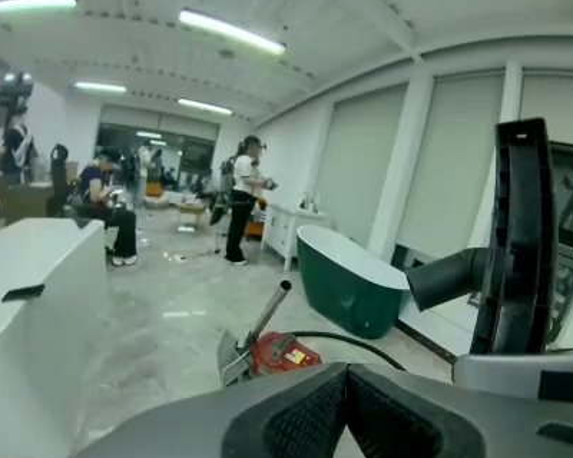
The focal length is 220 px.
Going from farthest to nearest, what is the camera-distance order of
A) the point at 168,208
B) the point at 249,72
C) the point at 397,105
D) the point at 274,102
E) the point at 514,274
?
the point at 168,208, the point at 274,102, the point at 249,72, the point at 397,105, the point at 514,274

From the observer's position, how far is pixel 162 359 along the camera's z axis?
3.542 ft

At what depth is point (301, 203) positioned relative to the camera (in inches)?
131.08

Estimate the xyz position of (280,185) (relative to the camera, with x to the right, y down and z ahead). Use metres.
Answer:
(-0.138, -0.862, 4.352)

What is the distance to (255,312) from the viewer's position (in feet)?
5.643

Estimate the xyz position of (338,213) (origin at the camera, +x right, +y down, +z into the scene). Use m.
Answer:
(0.700, -0.215, 2.894)

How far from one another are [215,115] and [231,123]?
0.491 metres

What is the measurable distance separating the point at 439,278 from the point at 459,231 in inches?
71.95

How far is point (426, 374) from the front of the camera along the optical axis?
107.0 centimetres

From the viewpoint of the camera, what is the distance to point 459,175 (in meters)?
1.472

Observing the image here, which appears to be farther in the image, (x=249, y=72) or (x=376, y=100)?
(x=249, y=72)

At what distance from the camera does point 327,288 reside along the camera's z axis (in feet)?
5.587

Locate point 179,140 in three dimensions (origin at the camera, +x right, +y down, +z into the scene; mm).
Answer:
(-2922, -2369, 5739)

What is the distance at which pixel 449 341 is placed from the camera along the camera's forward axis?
3.972ft

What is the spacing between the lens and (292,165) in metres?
3.955

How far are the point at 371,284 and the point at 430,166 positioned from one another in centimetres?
131.1

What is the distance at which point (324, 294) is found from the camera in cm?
173.7

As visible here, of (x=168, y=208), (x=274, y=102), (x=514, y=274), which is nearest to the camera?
(x=514, y=274)

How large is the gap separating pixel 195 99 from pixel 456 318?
5911 millimetres

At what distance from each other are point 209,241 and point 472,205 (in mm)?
3469

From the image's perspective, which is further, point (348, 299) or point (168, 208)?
point (168, 208)

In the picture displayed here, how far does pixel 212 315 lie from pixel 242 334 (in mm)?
319
